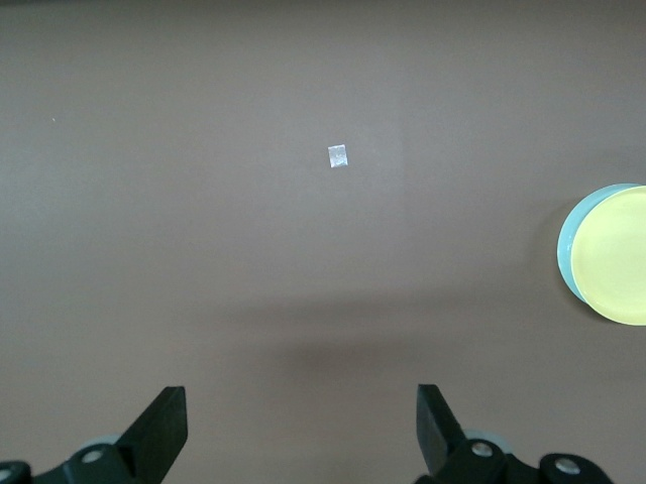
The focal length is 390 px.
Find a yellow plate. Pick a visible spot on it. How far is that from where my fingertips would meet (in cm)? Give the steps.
Where the fingertips would meet: at (301, 394), depth ≈ 16.4 cm
Yellow plate: at (609, 246), depth ≈ 52.4 cm
Forward = object depth − fingertip depth = 52.4 − 16.4 = 36.0 cm
Right of the fingertips ≈ 39.3 cm
Down from the fingertips ≈ -6.2 cm
Total distance = √(forward² + right² + down²) = √(36.0² + 39.3² + (-6.2)²) = 53.7 cm
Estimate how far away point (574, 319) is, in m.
0.553
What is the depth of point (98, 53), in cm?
56.0
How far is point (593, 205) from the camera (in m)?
0.522
